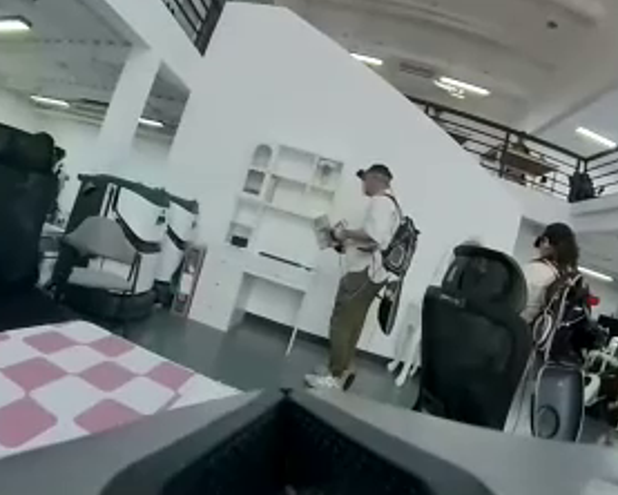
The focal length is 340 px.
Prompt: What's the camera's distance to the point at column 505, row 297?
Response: About 83.5 cm.

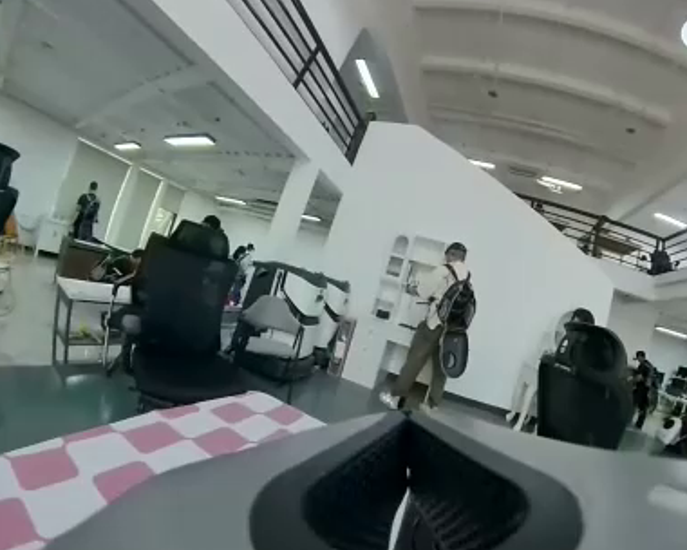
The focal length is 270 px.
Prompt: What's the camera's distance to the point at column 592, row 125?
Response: About 396.3 cm.

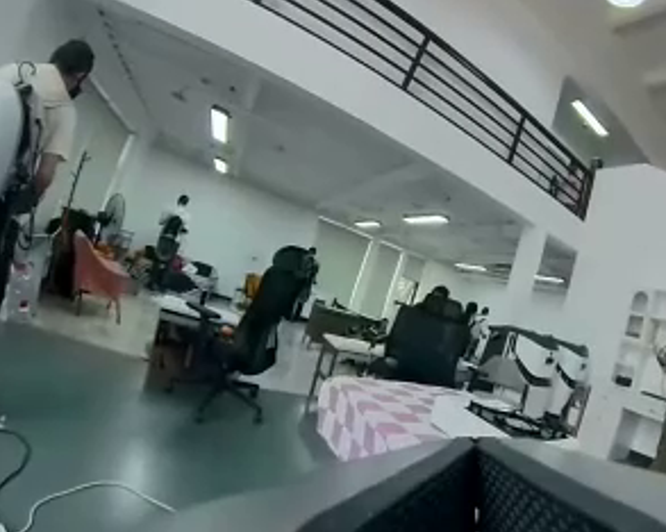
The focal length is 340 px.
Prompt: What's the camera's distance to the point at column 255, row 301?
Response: About 210.9 cm.

